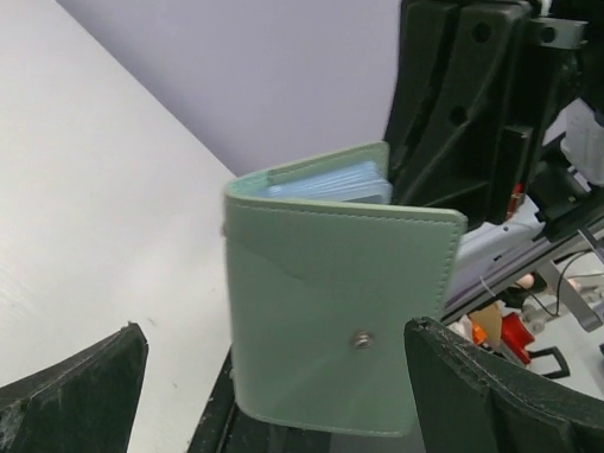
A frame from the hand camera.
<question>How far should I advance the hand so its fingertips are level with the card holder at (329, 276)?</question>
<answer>Counting only the direction the gripper points, the card holder at (329, 276) is ahead of the jaw tips by 0.5in.</answer>
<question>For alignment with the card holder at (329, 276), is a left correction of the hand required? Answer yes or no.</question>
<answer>no</answer>
